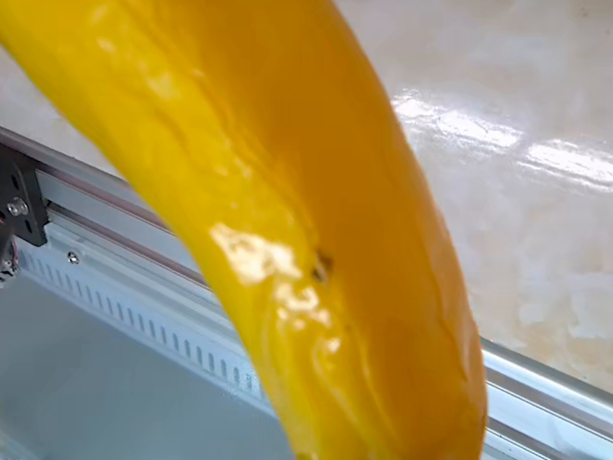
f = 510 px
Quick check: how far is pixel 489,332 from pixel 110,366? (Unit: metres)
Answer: 0.348 metres
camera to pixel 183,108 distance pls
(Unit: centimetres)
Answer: 6.3 centimetres
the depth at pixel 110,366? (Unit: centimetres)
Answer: 46.1 centimetres
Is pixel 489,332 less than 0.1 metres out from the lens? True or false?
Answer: false
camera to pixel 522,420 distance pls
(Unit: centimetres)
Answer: 23.6 centimetres
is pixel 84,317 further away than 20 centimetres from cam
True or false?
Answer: true
